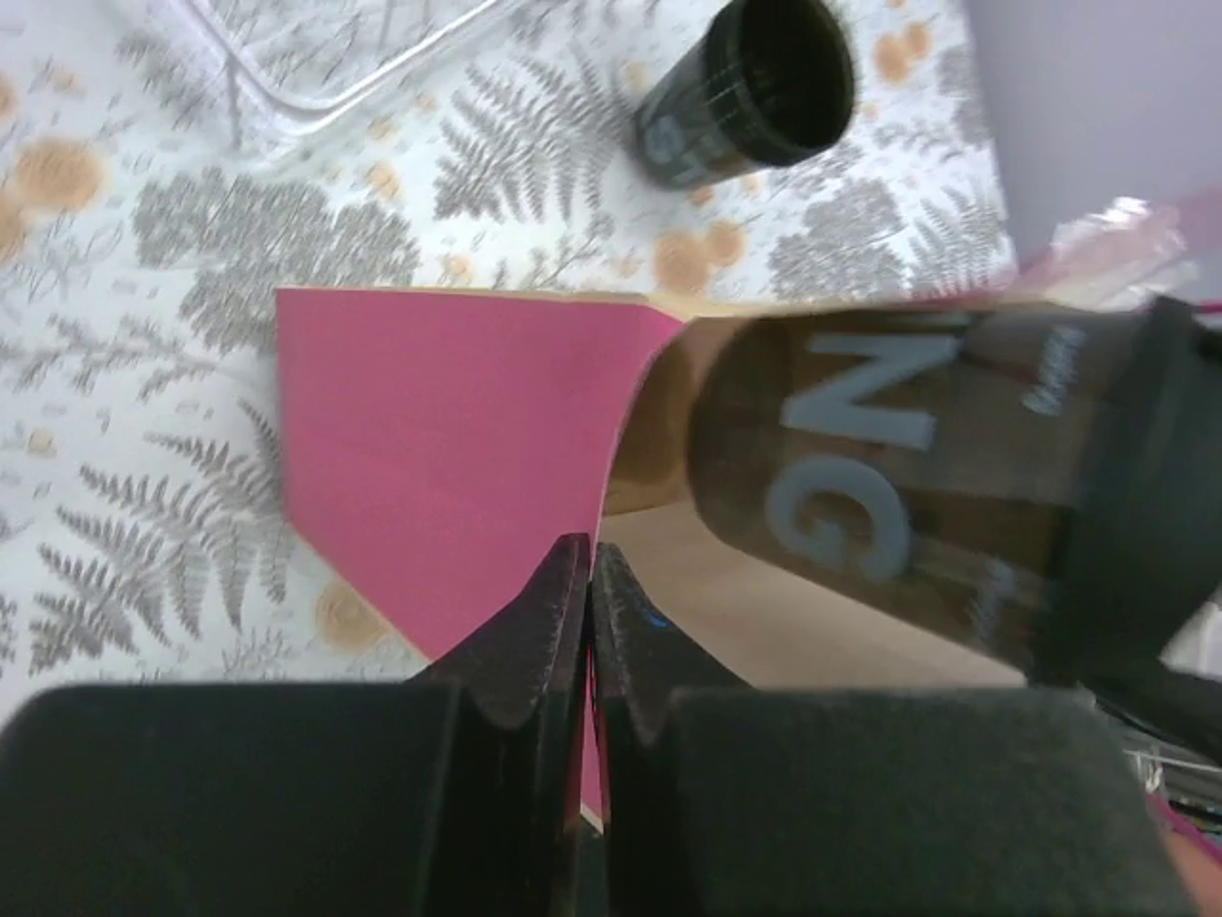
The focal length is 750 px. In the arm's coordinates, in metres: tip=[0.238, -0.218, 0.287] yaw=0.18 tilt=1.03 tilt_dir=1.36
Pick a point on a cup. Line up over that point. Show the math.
Cup: at (787, 46)
Going straight down, the gripper lands at: (510, 544)
Gap right in the image ≈ 0.224 m
Gap up in the image ≈ 0.260 m
Image right, in the arm's axes = (cos(yaw), sin(yaw)) = (cos(0.18), sin(0.18)) = (0.984, 0.179)
Image up, in the arm's axes = (-sin(yaw), cos(yaw)) = (-0.179, 0.984)
Move = gap right × image right + gap up × image up = 0.224 × (0.984, 0.179) + 0.260 × (-0.179, 0.984) = (0.174, 0.296) m
Goal = tip + move = (0.238, -0.218) + (0.174, 0.296) = (0.412, 0.078) m
Length of the move = √(0.174² + 0.296²) = 0.343 m
Lined up before the move (within 0.02 m)? 0.343 ≥ 0.02, so no
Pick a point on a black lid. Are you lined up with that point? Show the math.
Black lid: at (1142, 545)
Going straight down, the gripper lands at: (510, 544)
Gap right in the image ≈ 0.073 m
Gap up in the image ≈ 0.003 m
Image right, in the arm's axes = (cos(yaw), sin(yaw)) = (cos(0.18), sin(0.18)) = (0.984, 0.179)
Image up, in the arm's axes = (-sin(yaw), cos(yaw)) = (-0.179, 0.984)
Move = gap right × image right + gap up × image up = 0.073 × (0.984, 0.179) + 0.003 × (-0.179, 0.984) = (0.071, 0.016) m
Goal = tip + move = (0.238, -0.218) + (0.071, 0.016) = (0.309, -0.202) m
Length of the move = √(0.071² + 0.016²) = 0.073 m
Lined up (within 0.02 m)? 0.073 ≥ 0.02, so no
